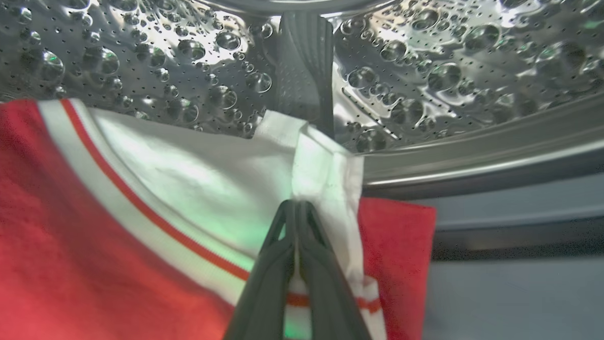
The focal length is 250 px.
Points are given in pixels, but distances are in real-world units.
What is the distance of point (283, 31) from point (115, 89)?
16.6 cm

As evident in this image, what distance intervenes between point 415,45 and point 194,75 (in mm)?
217

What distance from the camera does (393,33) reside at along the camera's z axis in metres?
0.251

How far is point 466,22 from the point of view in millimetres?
214

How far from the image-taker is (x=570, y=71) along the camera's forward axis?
6.46 inches

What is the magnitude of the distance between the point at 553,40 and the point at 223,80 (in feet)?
0.909

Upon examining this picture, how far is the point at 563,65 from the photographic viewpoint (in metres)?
0.167

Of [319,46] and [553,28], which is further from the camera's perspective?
[319,46]

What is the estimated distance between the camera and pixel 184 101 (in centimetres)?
23.1

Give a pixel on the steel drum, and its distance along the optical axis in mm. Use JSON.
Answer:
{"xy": [433, 53], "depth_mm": 226}

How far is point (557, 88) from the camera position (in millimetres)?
167

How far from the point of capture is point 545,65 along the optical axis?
17.5cm

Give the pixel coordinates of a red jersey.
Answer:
(78,252)

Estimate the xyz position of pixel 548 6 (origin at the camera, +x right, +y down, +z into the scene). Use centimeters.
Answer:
(18.9, -12.5, 17.6)

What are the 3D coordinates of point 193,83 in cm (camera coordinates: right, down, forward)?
(-10.5, -8.4, 23.9)

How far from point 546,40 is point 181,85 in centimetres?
30.5

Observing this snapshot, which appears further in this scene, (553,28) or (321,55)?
(321,55)

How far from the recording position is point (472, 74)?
0.673 ft
